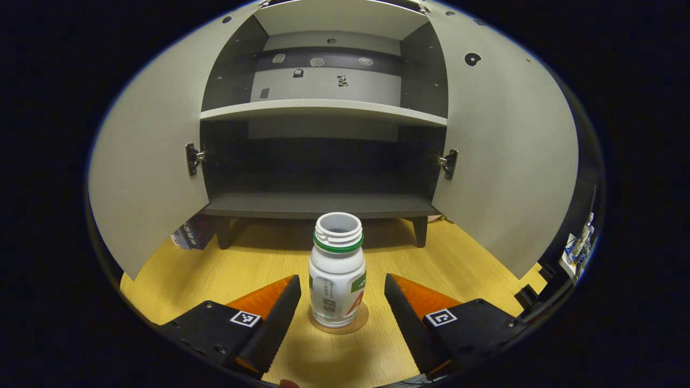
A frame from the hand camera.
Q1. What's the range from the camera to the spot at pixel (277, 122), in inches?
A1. 16.7 in

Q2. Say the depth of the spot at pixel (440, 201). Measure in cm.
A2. 28.6 cm

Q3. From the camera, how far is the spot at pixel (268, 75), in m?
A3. 0.380 m

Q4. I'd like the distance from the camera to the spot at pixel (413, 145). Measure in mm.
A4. 394 mm

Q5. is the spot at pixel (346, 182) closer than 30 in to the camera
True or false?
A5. true

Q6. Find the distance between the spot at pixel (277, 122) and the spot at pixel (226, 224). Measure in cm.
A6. 33.6 cm

